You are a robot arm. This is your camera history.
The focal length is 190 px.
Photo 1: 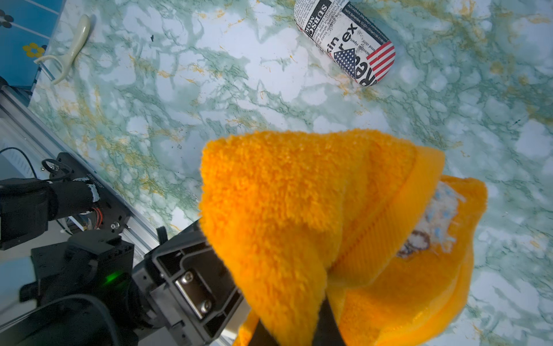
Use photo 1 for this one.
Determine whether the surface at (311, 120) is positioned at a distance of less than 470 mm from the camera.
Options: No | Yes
Yes
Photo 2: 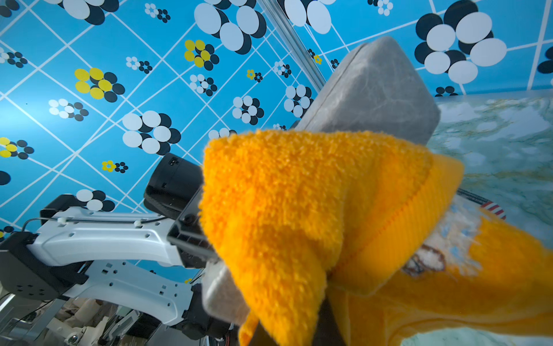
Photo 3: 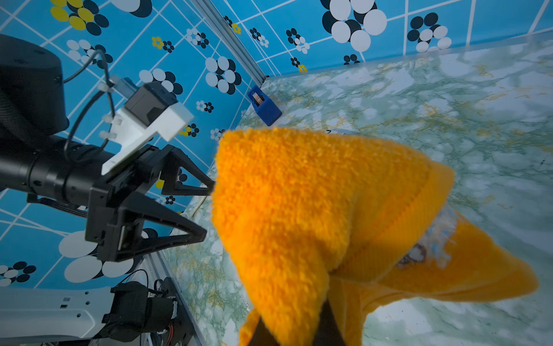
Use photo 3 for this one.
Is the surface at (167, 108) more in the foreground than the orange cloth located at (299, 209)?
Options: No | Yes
No
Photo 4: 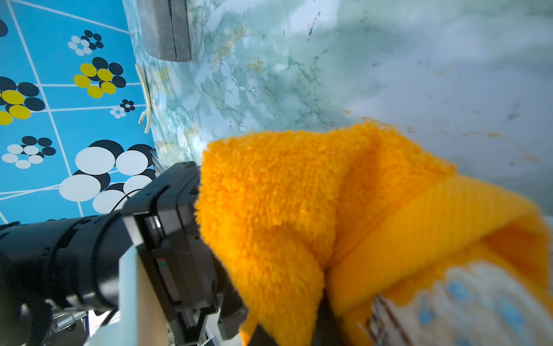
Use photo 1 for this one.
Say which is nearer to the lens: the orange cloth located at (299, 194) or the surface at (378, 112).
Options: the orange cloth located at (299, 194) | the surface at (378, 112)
the orange cloth located at (299, 194)
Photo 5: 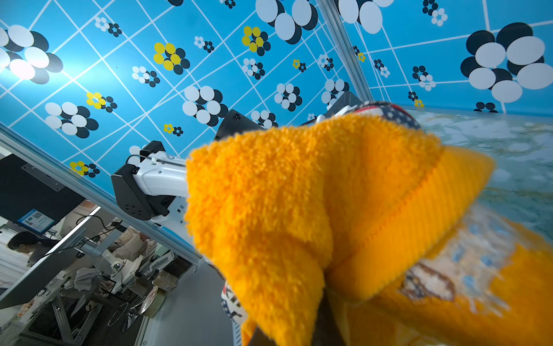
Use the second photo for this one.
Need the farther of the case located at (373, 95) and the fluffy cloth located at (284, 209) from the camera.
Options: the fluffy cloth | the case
the case
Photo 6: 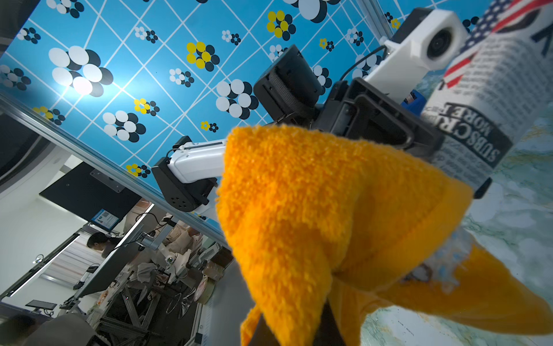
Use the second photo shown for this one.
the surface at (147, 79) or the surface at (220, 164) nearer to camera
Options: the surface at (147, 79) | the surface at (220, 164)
the surface at (220, 164)
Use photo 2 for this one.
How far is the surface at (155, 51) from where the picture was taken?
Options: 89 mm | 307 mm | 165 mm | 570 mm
570 mm
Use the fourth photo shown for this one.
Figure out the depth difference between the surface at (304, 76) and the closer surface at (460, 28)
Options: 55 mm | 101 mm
55 mm
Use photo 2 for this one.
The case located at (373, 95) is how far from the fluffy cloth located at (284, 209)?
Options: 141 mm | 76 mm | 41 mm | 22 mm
76 mm
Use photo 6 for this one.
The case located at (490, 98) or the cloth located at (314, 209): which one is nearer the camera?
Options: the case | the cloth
the cloth
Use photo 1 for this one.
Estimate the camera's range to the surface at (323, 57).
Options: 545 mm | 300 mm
300 mm
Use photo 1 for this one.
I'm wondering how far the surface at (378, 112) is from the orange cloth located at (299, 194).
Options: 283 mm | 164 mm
283 mm
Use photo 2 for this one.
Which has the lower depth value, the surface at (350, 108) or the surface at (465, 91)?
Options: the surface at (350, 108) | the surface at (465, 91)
the surface at (350, 108)
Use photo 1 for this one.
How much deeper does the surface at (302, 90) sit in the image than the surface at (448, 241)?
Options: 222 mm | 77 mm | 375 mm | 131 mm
222 mm
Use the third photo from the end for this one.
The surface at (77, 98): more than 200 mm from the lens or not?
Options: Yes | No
Yes
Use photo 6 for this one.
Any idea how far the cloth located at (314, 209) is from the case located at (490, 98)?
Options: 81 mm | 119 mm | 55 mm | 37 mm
119 mm
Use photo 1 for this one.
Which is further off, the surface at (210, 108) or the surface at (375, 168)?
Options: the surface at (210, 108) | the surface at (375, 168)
the surface at (210, 108)
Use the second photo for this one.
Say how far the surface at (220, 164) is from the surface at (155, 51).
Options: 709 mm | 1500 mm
709 mm
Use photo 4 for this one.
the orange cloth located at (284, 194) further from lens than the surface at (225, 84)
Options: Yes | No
No
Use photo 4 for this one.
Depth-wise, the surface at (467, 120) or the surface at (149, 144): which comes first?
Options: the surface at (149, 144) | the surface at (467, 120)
the surface at (467, 120)
